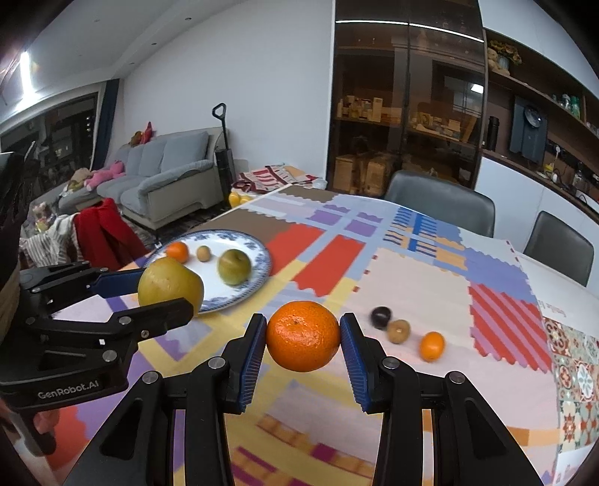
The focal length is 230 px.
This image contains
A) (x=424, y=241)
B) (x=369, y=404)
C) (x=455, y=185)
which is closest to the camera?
(x=369, y=404)

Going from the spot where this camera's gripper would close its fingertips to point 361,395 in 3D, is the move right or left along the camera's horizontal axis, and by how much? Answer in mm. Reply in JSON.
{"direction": "right", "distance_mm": 19}

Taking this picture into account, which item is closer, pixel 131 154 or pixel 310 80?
pixel 310 80

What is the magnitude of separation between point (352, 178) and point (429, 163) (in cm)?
47.6

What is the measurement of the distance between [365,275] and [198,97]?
8.330 feet

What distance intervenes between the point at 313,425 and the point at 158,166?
9.538ft

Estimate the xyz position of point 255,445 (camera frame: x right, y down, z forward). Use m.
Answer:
(-0.040, 0.160, 0.145)

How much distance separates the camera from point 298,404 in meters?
0.183

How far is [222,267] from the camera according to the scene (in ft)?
0.954

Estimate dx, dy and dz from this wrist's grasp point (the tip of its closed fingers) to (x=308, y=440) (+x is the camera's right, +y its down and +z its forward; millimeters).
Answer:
(3, 121, 23)

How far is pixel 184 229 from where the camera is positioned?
191.9cm

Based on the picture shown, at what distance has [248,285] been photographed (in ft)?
0.996

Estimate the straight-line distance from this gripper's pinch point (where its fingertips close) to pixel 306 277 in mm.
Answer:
211

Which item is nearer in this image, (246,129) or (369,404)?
(369,404)

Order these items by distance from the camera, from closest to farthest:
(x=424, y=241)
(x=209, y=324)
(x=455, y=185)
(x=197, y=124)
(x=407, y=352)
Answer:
(x=407, y=352) < (x=209, y=324) < (x=424, y=241) < (x=455, y=185) < (x=197, y=124)

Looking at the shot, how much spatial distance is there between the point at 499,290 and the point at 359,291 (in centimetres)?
29.7

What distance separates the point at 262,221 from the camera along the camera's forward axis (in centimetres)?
49.4

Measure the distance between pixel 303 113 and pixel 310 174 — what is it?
485 mm

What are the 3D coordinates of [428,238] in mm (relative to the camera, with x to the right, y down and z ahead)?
(285, -44, 472)

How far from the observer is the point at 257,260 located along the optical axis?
0.355 meters

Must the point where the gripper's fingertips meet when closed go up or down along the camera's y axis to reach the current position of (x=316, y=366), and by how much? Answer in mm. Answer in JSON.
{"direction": "down", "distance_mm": 19}

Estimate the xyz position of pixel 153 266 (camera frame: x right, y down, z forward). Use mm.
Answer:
(-105, 6, 138)

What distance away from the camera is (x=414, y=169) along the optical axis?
3.665 feet

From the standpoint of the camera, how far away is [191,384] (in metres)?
0.064

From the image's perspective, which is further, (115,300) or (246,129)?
(246,129)

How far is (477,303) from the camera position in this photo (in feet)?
0.968

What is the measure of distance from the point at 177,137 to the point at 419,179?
2480 millimetres
